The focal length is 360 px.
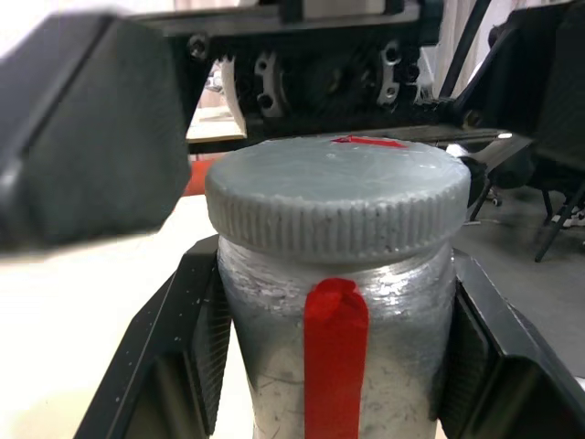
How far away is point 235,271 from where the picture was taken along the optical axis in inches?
2.58

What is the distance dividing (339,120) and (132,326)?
81 millimetres

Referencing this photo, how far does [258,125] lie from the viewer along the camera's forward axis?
0.109 m

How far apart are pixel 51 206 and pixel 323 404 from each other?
54mm

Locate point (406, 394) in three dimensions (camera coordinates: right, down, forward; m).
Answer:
(0.020, 0.032, 0.065)

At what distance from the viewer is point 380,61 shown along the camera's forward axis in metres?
0.103

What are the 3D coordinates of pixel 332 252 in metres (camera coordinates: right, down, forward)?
(0.006, 0.005, 0.054)

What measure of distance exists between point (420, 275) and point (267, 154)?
40 mm

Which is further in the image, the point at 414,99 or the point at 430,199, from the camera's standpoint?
the point at 414,99

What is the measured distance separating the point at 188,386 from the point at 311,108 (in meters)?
0.080

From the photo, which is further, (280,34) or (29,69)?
(280,34)

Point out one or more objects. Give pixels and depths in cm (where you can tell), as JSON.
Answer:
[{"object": "lid", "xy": [336, 198]}, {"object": "jar", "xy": [335, 367], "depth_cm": 6.1}]

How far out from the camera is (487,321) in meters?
0.061

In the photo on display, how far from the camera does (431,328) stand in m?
0.063

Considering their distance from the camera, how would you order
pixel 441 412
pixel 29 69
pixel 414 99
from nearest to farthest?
pixel 29 69
pixel 441 412
pixel 414 99

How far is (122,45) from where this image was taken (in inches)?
2.56

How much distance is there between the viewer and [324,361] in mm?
61

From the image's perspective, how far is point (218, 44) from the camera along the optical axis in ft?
0.290
